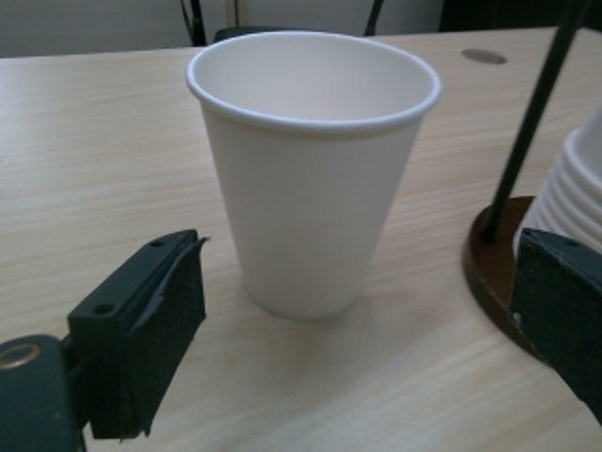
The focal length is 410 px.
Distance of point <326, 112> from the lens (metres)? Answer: ~0.162 m
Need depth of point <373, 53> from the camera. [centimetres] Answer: ~14.4 cm
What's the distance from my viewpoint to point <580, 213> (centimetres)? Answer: ~13.9 cm
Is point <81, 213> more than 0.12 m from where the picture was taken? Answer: yes
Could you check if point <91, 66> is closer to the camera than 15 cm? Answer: no
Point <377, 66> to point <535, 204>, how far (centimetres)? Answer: ~8.9 cm
